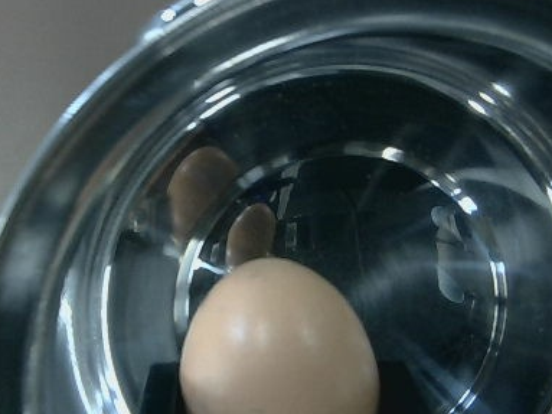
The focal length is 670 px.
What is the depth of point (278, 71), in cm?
20.9
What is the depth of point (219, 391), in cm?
14.3
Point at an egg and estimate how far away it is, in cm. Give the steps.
Position in the image: (280, 382)
Edges: (180, 382), (378, 382)
Size in pixels = 378 - 180 = 198 px
Physical size: about 4.4 cm
Depth = focal length * physical size / size in pixels = 670 * 4.4 / 198 = 14.9 cm
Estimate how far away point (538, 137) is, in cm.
23.0
